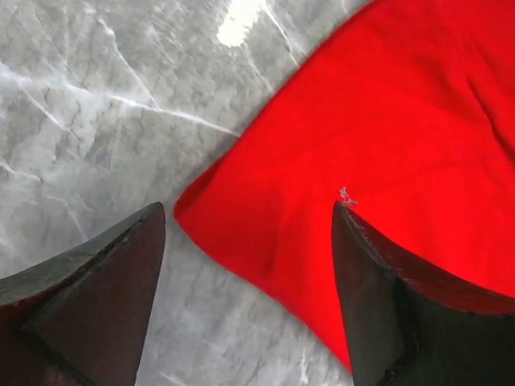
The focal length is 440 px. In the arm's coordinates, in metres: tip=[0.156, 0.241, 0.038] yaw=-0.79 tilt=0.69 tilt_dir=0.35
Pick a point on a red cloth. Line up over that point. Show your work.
Red cloth: pixel (452, 105)
Spot straight below the gripper: (227, 191)
Gap right in the picture ≈ 0.107 m
Gap up in the picture ≈ 0.030 m
Picture right, in the arm's axes = (cos(yaw), sin(yaw)) = (cos(-0.79), sin(-0.79)) = (0.704, -0.710)
Picture up, in the arm's axes = (-sin(yaw), cos(yaw)) = (0.710, 0.704)
Move = gap right · picture right + gap up · picture up = 0.107 · (0.704, -0.710) + 0.030 · (0.710, 0.704) = (0.097, -0.055) m
Goal = tip + move = (0.156, 0.241) + (0.097, -0.055) = (0.253, 0.186) m
Length of the move = √(0.097² + (-0.055)²) = 0.112 m
Lined up already (within 0.02 m)? 0.112 ≥ 0.02, so no
